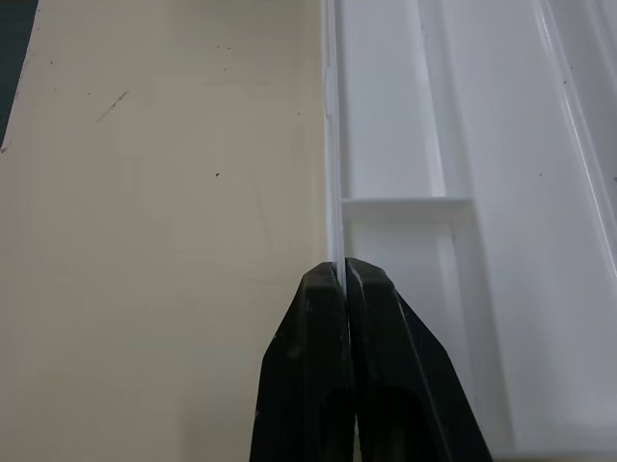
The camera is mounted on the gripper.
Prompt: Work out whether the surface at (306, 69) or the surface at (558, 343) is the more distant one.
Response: the surface at (306, 69)

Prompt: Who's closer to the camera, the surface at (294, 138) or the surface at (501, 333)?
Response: the surface at (501, 333)

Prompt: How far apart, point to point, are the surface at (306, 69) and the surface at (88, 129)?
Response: approx. 87 mm

